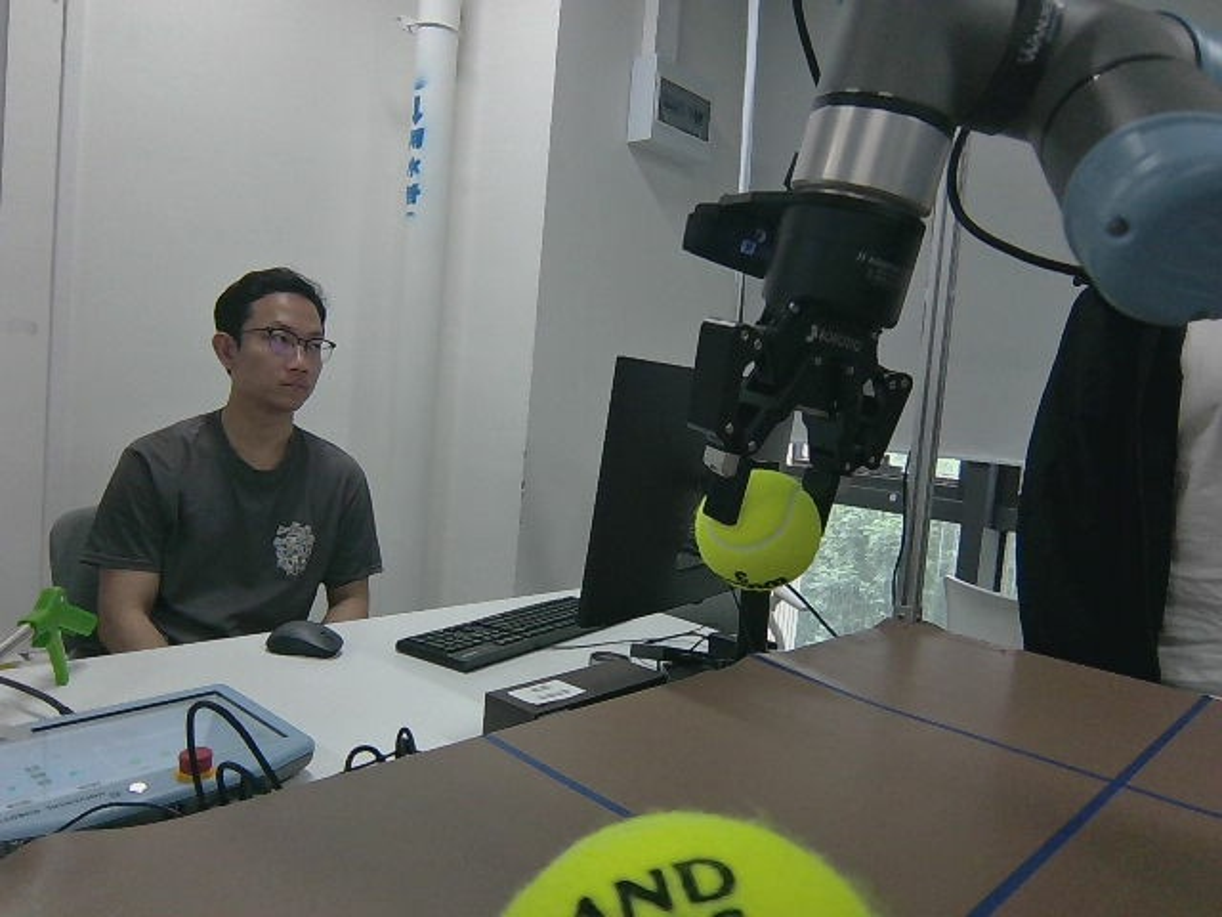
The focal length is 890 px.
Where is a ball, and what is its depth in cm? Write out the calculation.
Pixel: (760, 553)
Edges: (706, 565), (813, 501)
Apparent span = sqrt((813 - 706)^2 + (565 - 501)^2) = 125 px
Actual span ≈ 6.6 cm
Depth = focal length * actual span / apparent span = 890 * 6.6 / 125 = 47.0 cm
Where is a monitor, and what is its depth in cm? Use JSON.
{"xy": [646, 568], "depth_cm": 109.3}
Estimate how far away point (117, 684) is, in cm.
106.8
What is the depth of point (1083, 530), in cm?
123.6
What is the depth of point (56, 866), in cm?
52.1
